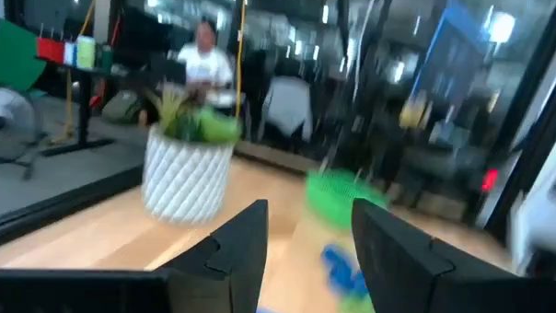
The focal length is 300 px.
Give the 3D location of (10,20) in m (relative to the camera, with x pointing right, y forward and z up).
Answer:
(-3.764, 4.205, 1.910)

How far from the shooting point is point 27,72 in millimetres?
3744

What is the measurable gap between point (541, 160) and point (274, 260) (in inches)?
24.80

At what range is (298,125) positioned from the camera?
3.157m

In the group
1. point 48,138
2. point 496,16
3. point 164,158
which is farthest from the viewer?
point 48,138

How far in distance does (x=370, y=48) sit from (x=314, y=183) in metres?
0.633

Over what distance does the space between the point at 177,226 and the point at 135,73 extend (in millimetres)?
2130

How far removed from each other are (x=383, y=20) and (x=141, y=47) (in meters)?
3.419

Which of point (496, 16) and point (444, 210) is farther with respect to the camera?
point (496, 16)

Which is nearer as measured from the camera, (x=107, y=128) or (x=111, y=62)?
(x=111, y=62)

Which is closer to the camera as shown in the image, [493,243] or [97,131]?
[493,243]

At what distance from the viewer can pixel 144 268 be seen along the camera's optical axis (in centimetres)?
34.2

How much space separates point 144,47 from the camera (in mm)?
3599

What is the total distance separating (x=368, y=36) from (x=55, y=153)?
276.4cm

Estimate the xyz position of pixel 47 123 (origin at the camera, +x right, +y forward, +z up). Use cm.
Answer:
(-247.5, 317.6, 35.0)

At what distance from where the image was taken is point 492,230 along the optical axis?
2.246ft

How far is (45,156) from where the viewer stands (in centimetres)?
245.3

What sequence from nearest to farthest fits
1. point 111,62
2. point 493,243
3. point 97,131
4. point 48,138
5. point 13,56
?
1. point 493,243
2. point 111,62
3. point 48,138
4. point 97,131
5. point 13,56

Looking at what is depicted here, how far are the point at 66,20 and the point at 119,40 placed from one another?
820 mm

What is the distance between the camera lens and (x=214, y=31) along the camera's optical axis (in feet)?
8.735

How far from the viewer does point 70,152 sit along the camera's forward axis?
2.683m

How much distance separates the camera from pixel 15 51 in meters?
3.691

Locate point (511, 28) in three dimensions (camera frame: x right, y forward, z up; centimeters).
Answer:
(68.7, 87.4, 37.8)
